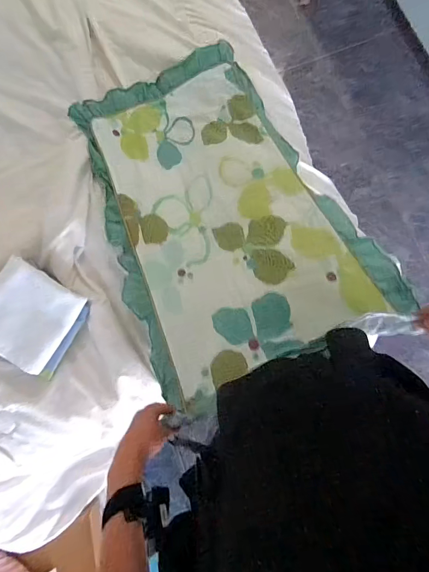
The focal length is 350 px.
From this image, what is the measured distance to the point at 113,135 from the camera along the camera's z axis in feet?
2.594

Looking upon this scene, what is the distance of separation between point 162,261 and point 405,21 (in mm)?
1485

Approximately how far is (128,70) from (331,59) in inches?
40.76

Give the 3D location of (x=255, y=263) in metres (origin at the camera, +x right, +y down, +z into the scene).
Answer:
(0.081, -0.048, 0.692)

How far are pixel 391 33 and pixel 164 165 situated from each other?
1293 mm

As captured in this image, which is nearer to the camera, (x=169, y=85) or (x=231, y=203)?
(x=231, y=203)

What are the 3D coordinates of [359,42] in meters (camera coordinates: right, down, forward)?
(0.630, -1.057, 1.383)

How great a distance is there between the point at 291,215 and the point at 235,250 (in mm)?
132

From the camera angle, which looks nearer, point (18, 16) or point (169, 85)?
point (169, 85)

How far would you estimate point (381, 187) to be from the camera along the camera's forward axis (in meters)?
1.379

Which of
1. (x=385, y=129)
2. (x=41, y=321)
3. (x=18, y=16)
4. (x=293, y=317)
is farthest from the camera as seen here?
(x=385, y=129)

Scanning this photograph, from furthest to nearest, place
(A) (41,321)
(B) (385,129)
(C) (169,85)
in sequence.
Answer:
(B) (385,129) > (C) (169,85) > (A) (41,321)

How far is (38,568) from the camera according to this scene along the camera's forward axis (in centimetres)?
89.0

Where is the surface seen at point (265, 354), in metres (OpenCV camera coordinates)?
(0.092, 0.116, 0.650)

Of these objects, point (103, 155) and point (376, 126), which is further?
point (376, 126)

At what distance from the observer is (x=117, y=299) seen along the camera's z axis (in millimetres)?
774

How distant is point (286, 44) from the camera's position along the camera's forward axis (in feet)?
4.418

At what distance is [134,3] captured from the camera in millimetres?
824

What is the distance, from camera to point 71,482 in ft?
3.015

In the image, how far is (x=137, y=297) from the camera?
0.713 meters

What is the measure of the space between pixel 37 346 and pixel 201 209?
426 millimetres

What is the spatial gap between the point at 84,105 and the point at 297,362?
0.723m

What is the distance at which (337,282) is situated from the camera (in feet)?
2.059
